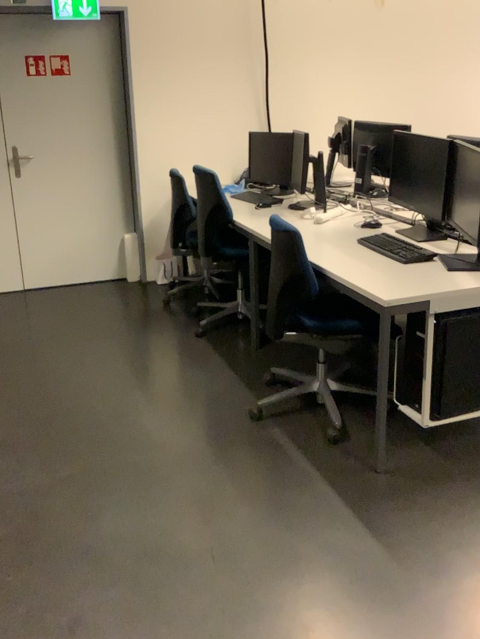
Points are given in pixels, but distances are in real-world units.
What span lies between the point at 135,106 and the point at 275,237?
2433mm

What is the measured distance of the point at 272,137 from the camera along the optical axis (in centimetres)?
457

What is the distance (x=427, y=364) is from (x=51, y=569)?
154cm

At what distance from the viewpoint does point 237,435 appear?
118 inches

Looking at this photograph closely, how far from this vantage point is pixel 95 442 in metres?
2.95

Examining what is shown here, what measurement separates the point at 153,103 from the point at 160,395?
2462 mm

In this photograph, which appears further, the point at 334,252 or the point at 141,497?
the point at 334,252

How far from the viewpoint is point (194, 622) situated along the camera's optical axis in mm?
1984

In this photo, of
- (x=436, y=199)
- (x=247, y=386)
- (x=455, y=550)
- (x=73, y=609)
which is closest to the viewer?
(x=73, y=609)

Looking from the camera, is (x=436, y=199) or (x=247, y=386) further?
(x=247, y=386)

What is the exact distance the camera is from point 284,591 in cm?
209

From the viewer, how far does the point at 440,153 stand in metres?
3.01

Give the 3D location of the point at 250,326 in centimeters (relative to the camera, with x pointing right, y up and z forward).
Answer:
(6, -5, 413)

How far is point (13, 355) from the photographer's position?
3892mm

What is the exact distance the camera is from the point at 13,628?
6.48ft

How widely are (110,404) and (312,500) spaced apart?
3.97 feet

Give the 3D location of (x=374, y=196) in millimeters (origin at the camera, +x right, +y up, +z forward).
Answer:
(881, 804, 4336)

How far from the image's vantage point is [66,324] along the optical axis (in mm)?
4378

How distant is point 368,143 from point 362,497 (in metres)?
2.72

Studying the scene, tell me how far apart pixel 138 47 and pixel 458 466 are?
3583mm

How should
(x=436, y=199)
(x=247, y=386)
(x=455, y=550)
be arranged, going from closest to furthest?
(x=455, y=550) < (x=436, y=199) < (x=247, y=386)

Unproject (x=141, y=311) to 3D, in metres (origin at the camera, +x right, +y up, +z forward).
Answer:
(-0.68, 0.06, 4.60)
